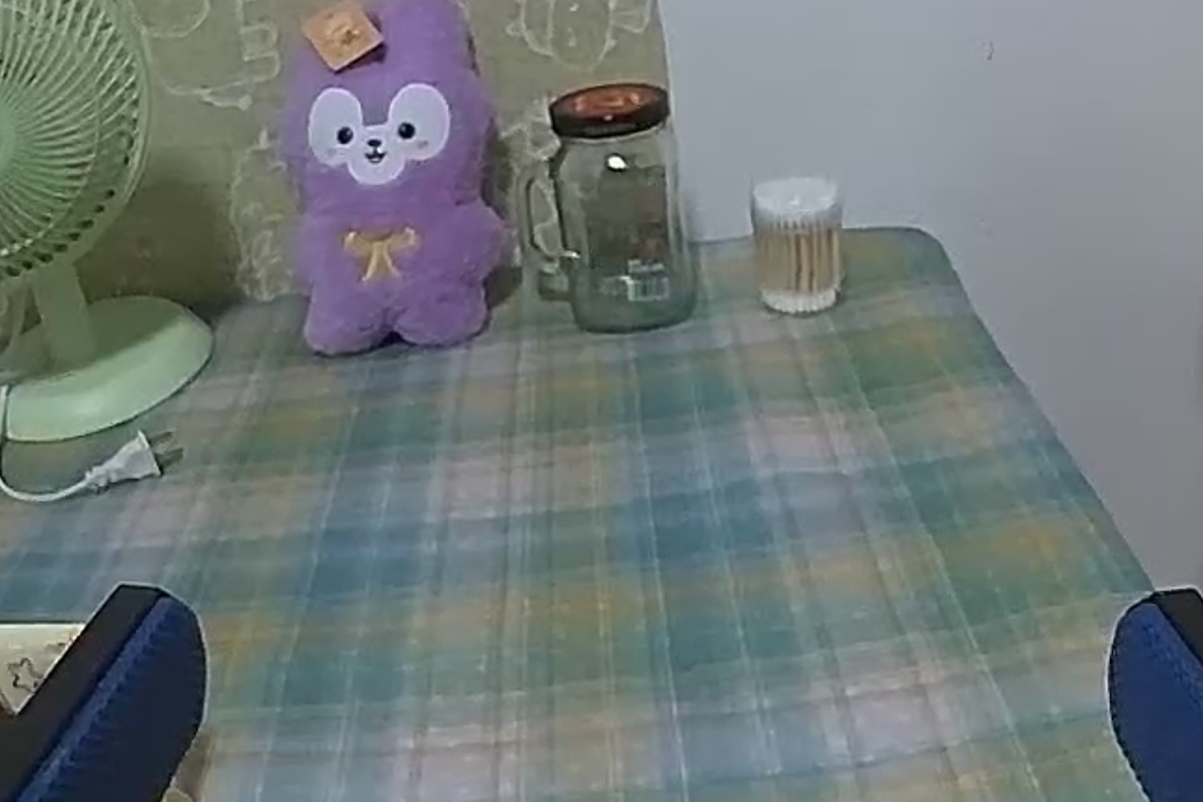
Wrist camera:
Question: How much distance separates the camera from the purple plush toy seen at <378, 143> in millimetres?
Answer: 704 millimeters

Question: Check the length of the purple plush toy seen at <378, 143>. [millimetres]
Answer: 221 millimeters

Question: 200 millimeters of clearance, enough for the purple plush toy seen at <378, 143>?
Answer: Yep

